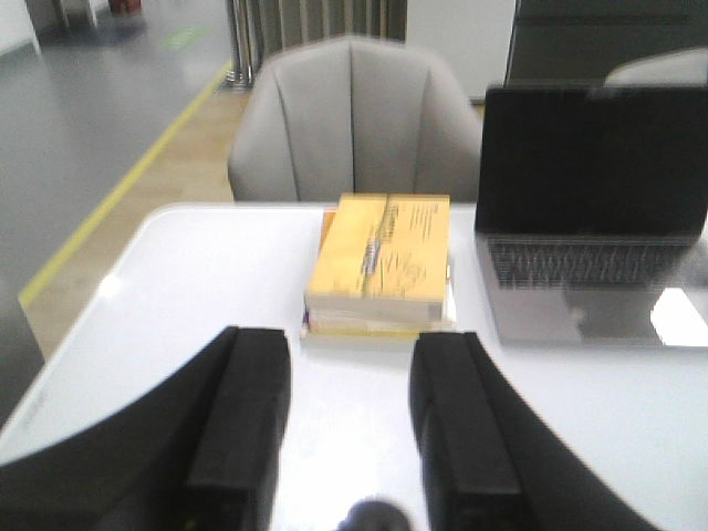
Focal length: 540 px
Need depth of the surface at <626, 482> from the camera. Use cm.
roughly 45.2 cm
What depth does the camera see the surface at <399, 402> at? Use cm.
roughly 52.3 cm
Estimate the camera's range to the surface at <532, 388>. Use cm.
roughly 53.4 cm
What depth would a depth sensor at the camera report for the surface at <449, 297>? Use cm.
roughly 60.0 cm
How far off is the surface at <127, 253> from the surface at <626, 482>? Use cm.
roughly 62.4 cm
